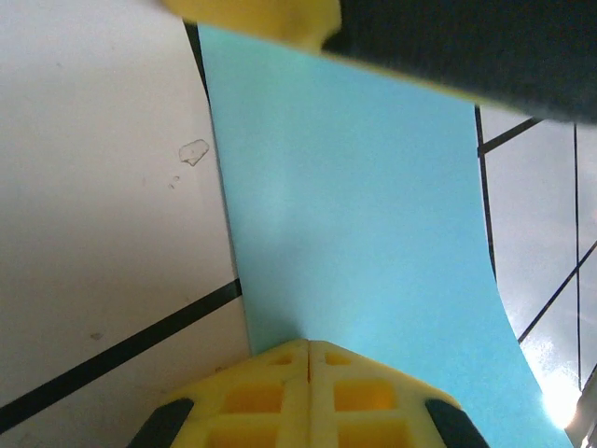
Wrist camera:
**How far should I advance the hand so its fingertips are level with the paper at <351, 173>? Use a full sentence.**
The fingertips would draw level with the paper at <351, 173> after a forward move of 0.025 meters.

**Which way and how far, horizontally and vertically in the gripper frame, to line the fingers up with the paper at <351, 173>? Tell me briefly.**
The gripper should go 0.013 meters right and 0.041 meters up.

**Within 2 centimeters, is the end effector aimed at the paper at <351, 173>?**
Nope

